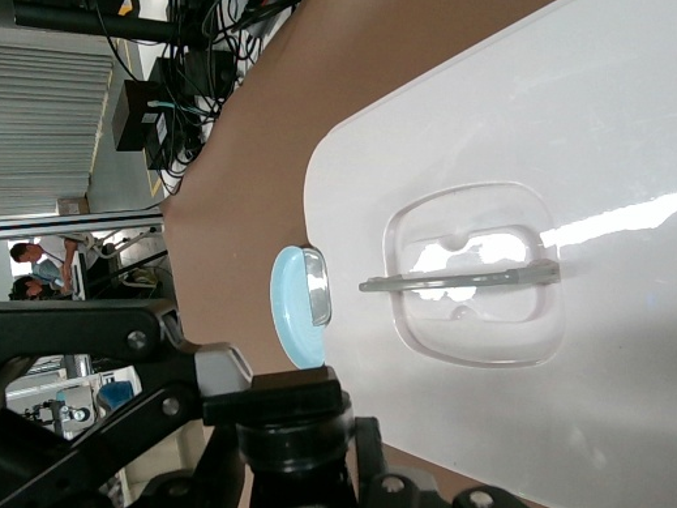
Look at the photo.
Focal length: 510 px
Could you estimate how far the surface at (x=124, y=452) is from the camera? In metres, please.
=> ~0.139 m
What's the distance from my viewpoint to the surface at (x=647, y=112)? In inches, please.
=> ~7.5 in
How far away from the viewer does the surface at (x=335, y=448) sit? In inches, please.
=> ~5.0 in
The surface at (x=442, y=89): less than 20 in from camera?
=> yes
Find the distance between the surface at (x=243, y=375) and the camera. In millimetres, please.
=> ~144 mm
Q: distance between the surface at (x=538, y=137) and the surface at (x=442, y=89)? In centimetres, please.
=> ~6.7 cm
